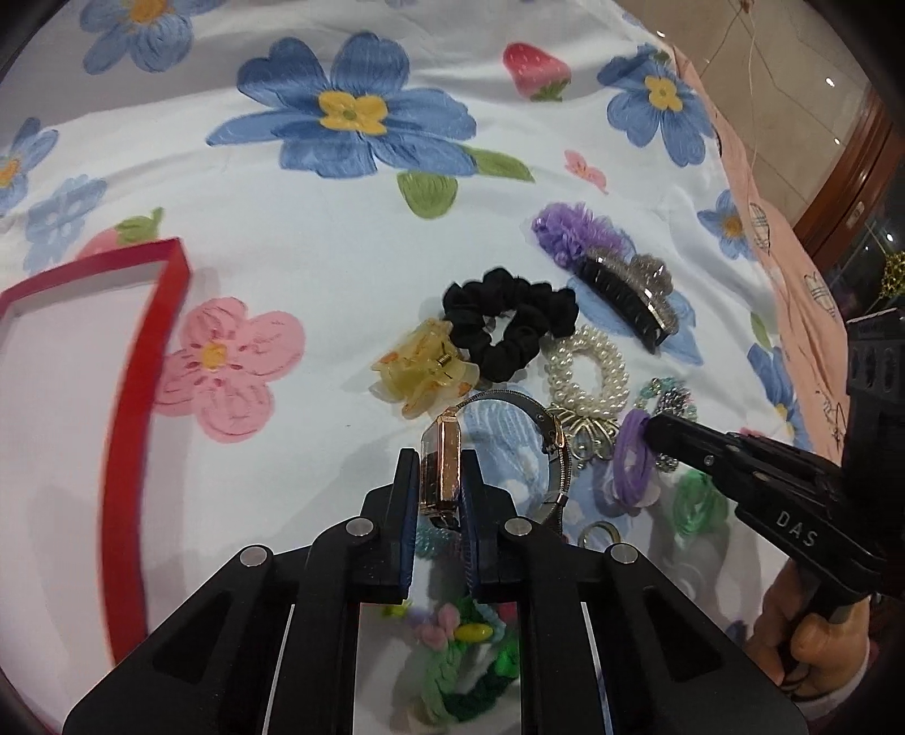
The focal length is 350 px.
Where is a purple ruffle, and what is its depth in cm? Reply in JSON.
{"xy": [572, 235], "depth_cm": 24.3}
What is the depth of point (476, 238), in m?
0.23
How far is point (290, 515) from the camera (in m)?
0.12
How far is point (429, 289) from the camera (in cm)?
19.4
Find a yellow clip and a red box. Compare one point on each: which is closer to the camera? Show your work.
Yellow clip: pixel (422, 371), depth: about 14.6 cm
Red box: pixel (142, 362), depth: about 11.3 cm
Comparison: 11.3 < 14.6
Closer to the camera: red box
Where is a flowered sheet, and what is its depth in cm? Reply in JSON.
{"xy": [317, 238], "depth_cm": 19.2}
